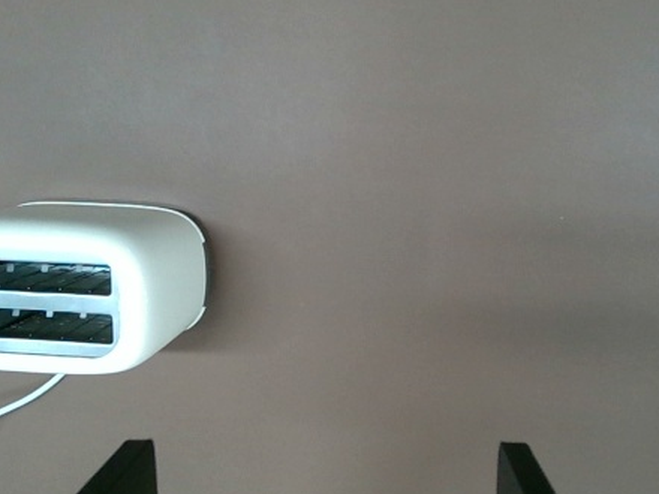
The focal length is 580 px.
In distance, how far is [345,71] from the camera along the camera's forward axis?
59.1cm

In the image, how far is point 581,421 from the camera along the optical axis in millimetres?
621

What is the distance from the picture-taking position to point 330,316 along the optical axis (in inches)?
24.85

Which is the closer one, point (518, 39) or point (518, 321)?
point (518, 39)

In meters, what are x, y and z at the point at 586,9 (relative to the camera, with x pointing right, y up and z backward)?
(0.253, 0.234, -0.559)

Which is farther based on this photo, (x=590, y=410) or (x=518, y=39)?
(x=590, y=410)

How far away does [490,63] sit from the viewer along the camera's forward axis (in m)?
0.576

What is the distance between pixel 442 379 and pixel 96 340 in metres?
0.352

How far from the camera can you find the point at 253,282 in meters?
0.634

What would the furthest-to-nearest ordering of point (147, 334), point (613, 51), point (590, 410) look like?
1. point (590, 410)
2. point (613, 51)
3. point (147, 334)

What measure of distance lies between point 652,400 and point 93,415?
2.061ft

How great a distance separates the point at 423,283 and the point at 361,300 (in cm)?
6.8

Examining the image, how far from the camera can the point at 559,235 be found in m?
0.594

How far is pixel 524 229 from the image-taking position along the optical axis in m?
0.596

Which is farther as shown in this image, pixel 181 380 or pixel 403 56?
pixel 181 380

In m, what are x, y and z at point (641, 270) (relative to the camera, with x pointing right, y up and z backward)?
(0.329, -0.024, -0.590)

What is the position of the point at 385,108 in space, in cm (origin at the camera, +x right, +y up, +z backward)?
(5.8, 14.1, -59.2)

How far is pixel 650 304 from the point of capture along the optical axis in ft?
1.950

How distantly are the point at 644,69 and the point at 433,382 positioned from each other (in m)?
0.389

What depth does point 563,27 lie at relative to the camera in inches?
22.18

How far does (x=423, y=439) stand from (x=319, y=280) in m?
0.214

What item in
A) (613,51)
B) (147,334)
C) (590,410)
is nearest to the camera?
(147,334)

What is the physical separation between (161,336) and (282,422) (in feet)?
0.661
